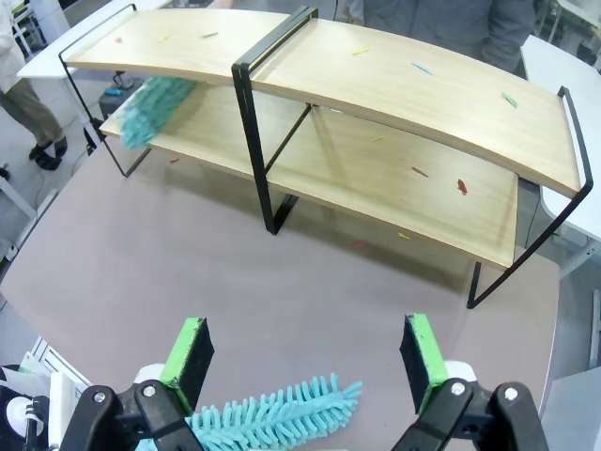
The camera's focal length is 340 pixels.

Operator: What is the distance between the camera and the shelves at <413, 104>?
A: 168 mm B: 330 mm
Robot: B: 330 mm
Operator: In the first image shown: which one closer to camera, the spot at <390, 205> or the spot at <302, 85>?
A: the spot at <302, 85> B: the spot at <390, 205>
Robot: A: the spot at <302, 85>
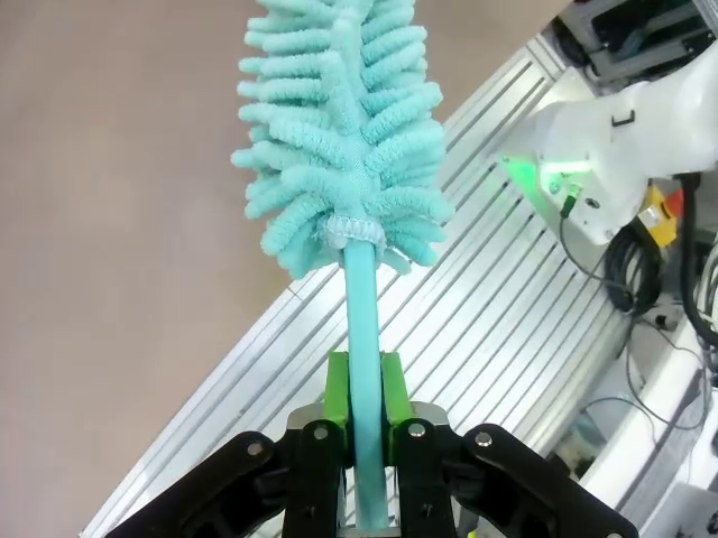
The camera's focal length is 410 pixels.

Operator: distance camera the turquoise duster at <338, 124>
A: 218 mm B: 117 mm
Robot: B: 117 mm
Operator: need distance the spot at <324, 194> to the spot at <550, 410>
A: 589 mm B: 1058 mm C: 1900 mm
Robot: A: 589 mm
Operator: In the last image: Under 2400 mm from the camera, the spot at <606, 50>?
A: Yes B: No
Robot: A: Yes
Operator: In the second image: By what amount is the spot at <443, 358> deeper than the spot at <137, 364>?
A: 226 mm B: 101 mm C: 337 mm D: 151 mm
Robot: A: 226 mm
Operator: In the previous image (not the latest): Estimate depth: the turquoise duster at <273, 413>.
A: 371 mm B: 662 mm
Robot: A: 371 mm
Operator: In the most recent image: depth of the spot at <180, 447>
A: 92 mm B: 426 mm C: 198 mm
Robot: B: 426 mm
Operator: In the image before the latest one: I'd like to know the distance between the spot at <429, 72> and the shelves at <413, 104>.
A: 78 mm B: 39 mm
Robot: A: 78 mm
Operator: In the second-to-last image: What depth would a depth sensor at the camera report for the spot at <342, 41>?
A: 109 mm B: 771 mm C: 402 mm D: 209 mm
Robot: C: 402 mm
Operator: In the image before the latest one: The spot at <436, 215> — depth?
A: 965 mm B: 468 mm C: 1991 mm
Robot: B: 468 mm
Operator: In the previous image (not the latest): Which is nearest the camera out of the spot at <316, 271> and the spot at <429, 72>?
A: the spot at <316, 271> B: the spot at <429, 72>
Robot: B: the spot at <429, 72>
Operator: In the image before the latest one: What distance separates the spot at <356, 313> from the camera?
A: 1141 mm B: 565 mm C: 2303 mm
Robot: B: 565 mm
